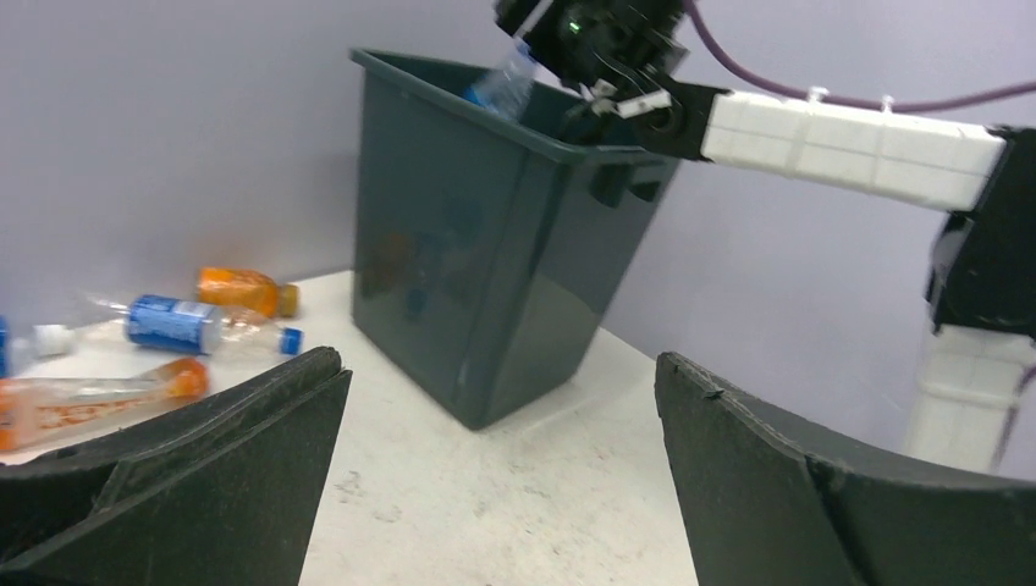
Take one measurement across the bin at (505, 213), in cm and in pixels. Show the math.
Real span ≈ 33.2 cm
Edge pixels: (358, 181), (608, 304)
Span in pixels = √((608 − 358)² + (304 − 181)²) = 279 px
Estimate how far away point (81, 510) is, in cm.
6.0
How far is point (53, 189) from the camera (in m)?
0.499
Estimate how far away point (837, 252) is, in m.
0.699
